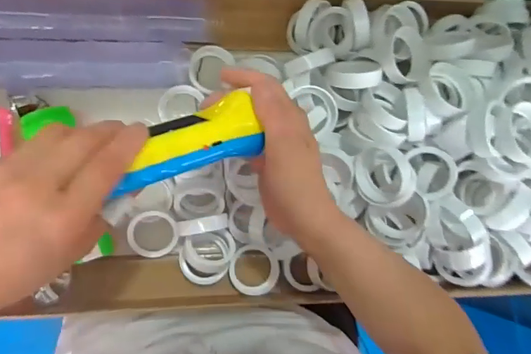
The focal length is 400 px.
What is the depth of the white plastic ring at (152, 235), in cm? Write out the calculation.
Edge pixels: (126, 234), (179, 234)
True span ≈ 5.6 cm
Span in pixels = 179 − 126 = 53 px
Depth = focal length × true span ÷ span in pixels = 400 × 5.6 ÷ 53 = 42.3 cm
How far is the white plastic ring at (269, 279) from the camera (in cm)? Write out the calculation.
Edge pixels: (253, 244), (253, 296)
True span ≈ 5.7 cm
Span in pixels = 296 − 244 = 52 px
Depth = focal length × true span ÷ span in pixels = 400 × 5.7 ÷ 52 = 43.8 cm
